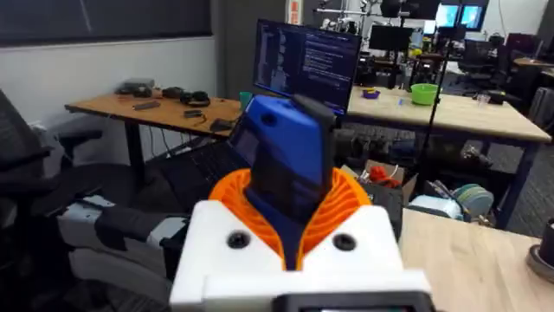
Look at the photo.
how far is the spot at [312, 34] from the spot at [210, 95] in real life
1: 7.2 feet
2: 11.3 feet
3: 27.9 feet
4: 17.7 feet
1: 7.2 feet
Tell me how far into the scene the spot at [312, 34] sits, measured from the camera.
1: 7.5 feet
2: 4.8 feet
2: 4.8 feet
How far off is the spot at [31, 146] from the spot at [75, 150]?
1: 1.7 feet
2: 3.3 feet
1: 1.7 feet
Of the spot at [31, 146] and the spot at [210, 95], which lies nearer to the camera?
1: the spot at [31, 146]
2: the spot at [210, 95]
1: the spot at [31, 146]
